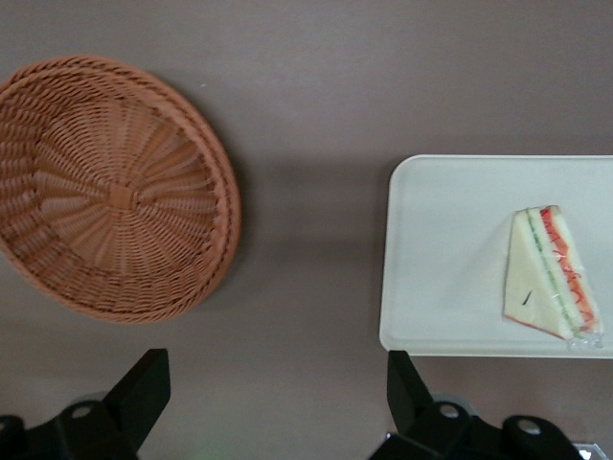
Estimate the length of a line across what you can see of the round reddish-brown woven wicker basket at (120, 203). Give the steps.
Real span ~ 28.7 cm
Edges: (120, 62), (120, 321)
Span in pixels = 321 - 62 = 259 px
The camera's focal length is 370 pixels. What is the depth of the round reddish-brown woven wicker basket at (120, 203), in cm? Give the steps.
Distance = focal length * real span / span in pixels = 370 * 28.7 / 259 = 41.0 cm
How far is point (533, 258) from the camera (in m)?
0.403
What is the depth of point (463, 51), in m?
0.381
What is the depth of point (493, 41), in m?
0.377
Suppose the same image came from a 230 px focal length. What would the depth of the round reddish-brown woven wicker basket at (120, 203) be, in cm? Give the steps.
Distance = focal length * real span / span in pixels = 230 * 28.7 / 259 = 25.5 cm
